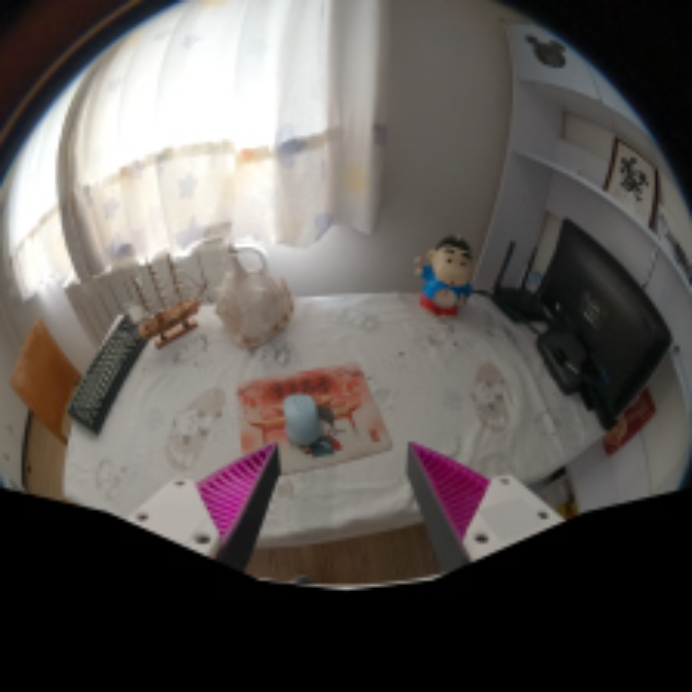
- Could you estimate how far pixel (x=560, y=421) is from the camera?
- 19.2 in or so.
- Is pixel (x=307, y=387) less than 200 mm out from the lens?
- No.
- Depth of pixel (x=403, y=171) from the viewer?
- Depth: 28.1 in.
